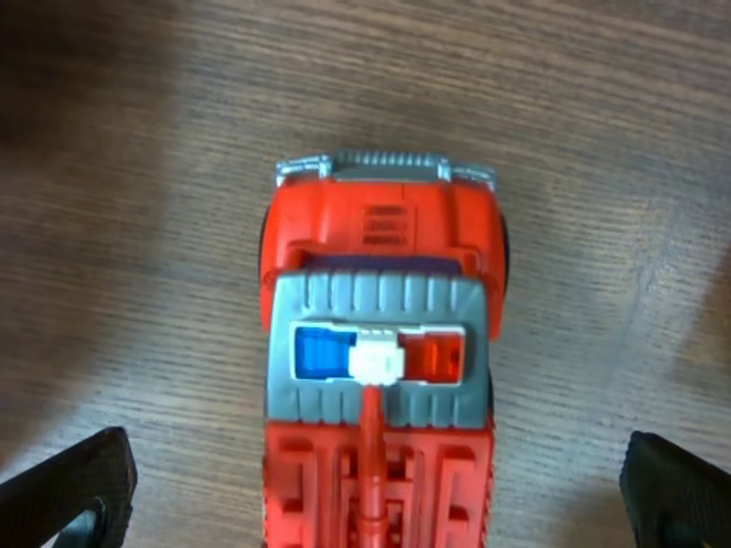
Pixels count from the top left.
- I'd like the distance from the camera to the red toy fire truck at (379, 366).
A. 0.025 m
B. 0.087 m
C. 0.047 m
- B
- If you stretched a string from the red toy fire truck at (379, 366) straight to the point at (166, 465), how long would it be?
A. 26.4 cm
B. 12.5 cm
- B
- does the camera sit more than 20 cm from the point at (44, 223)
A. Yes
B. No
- B
